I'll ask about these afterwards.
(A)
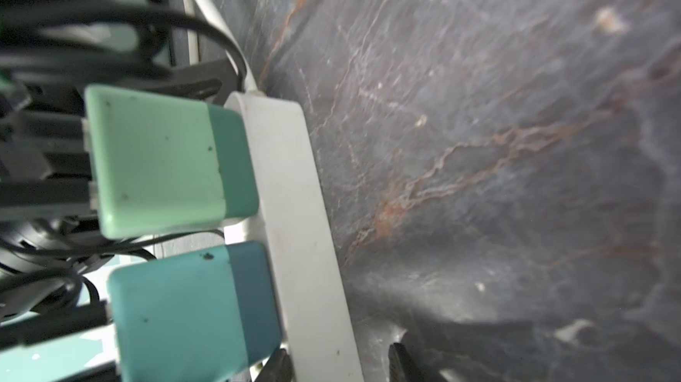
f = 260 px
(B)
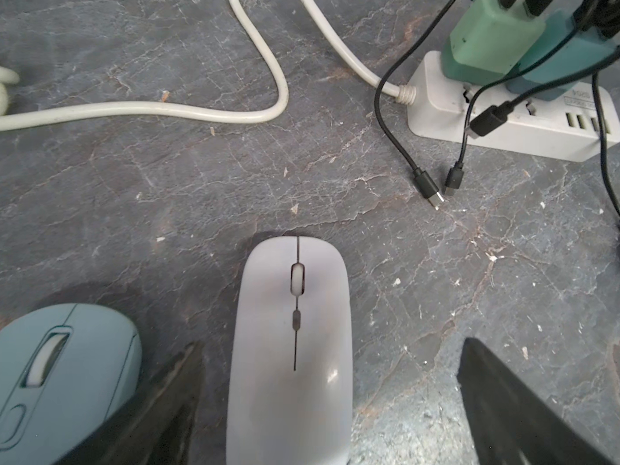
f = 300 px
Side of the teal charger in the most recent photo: right.
